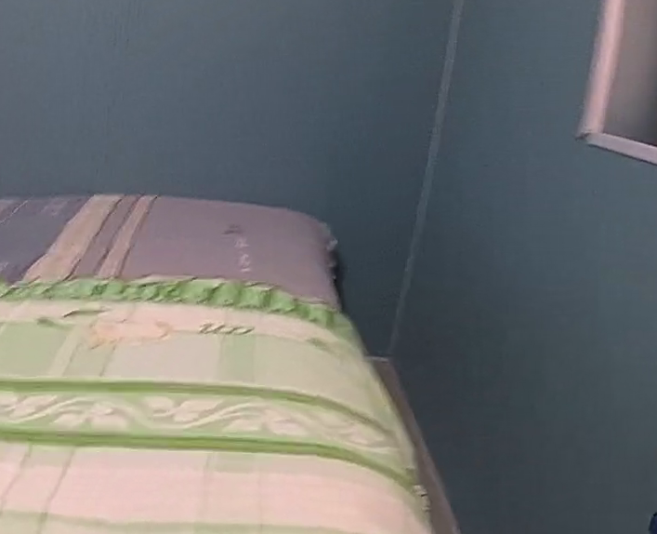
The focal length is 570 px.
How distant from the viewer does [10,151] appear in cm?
154.4

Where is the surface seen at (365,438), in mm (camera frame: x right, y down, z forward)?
(37, 165, 536)

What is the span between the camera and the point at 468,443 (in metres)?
1.171

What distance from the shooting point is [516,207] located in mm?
1135

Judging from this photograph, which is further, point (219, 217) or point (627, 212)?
point (219, 217)

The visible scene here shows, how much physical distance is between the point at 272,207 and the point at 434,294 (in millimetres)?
520

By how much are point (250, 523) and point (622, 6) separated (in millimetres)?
969

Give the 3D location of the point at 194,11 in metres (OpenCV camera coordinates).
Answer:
(-0.355, -0.757, 1.504)

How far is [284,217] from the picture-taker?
1581 mm

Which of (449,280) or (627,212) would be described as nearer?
(627,212)

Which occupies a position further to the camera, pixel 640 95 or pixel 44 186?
pixel 44 186

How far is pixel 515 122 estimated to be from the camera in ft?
3.865

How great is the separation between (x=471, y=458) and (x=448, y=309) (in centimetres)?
41.6

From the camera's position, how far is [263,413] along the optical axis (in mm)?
529

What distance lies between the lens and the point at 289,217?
159.3cm

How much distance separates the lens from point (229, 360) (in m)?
0.620

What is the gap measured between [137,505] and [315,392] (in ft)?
0.777
